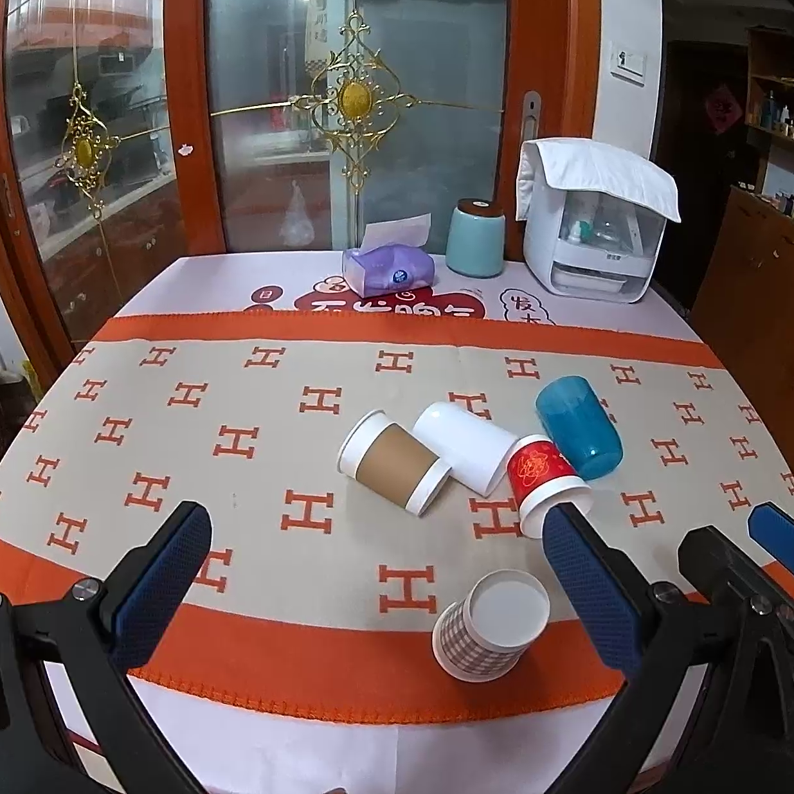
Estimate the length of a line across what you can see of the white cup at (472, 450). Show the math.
Actual size ≈ 9.3 cm
Opposite edges: (418, 418), (505, 469)
Apparent size = sqrt((505 - 418)^2 + (469 - 418)^2) = 101 px
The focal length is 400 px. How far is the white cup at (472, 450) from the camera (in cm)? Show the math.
Depth = focal length * actual size / apparent size = 400 * 9.3 / 101 = 36.8 cm
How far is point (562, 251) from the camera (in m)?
0.597
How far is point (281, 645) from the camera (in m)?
0.252
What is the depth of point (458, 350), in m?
0.531
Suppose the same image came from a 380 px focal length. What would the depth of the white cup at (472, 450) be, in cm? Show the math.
Depth = focal length * actual size / apparent size = 380 * 9.3 / 101 = 35.0 cm
